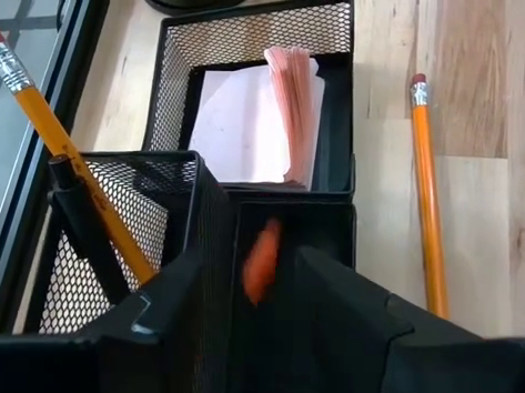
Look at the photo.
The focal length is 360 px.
Laterally, the pencil at (x=1, y=56) lies away from the gripper tips by 0.077 m left.
The along-axis distance from the fingertips to the pencil at (x=1, y=56) works out to 0.018 m.
To face the pencil at (x=1, y=56) head-on, the arm should shift in its camera frame up.
